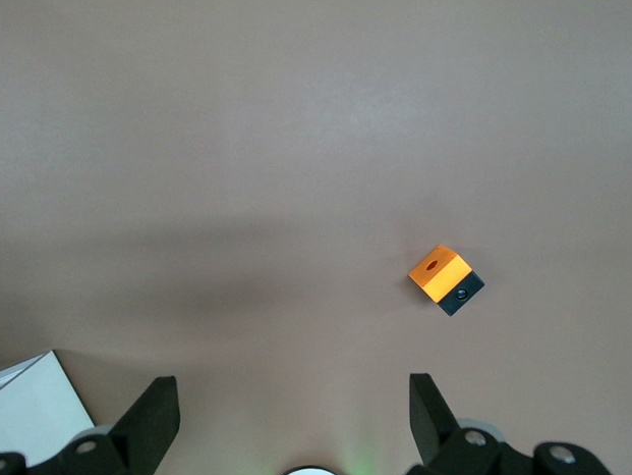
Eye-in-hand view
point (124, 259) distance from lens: 24 in
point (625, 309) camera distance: 27 in
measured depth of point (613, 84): 24 in
